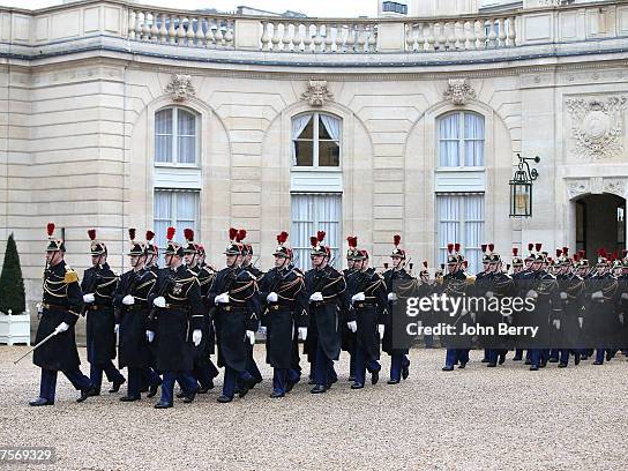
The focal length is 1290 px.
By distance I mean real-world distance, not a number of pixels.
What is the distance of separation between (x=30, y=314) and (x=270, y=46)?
7.34 m

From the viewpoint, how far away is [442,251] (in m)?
26.8

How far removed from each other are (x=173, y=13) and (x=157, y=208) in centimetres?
395

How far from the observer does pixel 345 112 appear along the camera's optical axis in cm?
2696

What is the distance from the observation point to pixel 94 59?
25098 mm

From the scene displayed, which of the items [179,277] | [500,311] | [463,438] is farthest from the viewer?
[500,311]

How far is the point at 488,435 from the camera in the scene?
12169mm

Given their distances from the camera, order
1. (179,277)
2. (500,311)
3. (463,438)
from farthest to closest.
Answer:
(500,311) > (179,277) > (463,438)

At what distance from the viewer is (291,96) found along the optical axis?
26.9 m

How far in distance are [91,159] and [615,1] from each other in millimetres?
10701

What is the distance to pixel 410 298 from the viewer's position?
20562 mm

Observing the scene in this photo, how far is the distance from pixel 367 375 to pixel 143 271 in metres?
4.84

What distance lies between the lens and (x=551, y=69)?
25697 millimetres

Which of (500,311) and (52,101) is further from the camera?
(52,101)

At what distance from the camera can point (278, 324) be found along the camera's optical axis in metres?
16.0

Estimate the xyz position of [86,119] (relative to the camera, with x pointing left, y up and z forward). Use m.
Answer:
(4.44, 2.26, 25.19)

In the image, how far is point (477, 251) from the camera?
26666 millimetres

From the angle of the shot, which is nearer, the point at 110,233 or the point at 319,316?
the point at 319,316

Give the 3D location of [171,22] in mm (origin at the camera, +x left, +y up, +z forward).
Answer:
(2900, 4332, 26317)

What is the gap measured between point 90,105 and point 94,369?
10.7 metres

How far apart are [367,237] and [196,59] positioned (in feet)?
16.5

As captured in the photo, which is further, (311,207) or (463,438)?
(311,207)

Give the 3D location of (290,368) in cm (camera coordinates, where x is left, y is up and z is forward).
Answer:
(29, -166, 1608)
